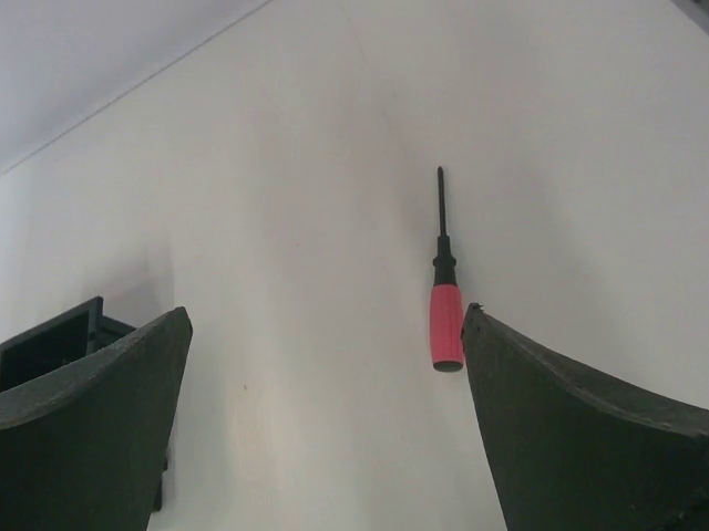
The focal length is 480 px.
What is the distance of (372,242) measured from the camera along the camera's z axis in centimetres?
35.6

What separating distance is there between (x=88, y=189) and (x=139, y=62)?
0.607 ft

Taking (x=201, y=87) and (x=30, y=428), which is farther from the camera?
(x=201, y=87)

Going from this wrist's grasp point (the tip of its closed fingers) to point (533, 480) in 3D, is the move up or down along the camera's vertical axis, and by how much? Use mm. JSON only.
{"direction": "down", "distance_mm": 27}

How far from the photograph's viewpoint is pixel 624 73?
1.085ft

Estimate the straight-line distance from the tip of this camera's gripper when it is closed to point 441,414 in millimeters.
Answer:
170

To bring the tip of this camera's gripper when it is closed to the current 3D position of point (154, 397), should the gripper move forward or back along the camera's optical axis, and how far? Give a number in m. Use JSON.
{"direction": "back", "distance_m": 0.033}

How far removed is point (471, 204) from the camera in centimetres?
33.7

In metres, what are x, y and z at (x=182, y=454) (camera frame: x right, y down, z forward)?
(-0.129, 0.141, 0.349)

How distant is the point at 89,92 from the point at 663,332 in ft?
2.23

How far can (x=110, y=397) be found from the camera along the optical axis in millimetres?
91

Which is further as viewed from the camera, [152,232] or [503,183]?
[152,232]

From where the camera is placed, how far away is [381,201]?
14.47 inches

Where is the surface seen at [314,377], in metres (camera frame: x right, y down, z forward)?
(-0.029, 0.078, 0.332)

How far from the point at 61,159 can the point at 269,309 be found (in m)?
0.41

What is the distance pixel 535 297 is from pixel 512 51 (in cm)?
20.1

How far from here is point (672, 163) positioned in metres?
0.30

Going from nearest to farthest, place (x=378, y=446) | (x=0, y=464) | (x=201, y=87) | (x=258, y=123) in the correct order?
(x=0, y=464) → (x=378, y=446) → (x=258, y=123) → (x=201, y=87)

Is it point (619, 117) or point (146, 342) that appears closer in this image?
point (146, 342)

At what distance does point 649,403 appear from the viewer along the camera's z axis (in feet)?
0.27

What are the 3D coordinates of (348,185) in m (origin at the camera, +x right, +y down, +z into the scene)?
(-0.006, -0.065, 0.386)

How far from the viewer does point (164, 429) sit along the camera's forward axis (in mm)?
124

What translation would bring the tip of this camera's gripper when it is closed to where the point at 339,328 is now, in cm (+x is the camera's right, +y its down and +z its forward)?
(-0.2, 2.7, 19.0)

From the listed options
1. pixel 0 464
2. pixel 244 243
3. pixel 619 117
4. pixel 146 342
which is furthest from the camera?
pixel 244 243

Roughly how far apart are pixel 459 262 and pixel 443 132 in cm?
11.1

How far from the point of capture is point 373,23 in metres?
0.45

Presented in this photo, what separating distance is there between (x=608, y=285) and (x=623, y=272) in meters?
0.01
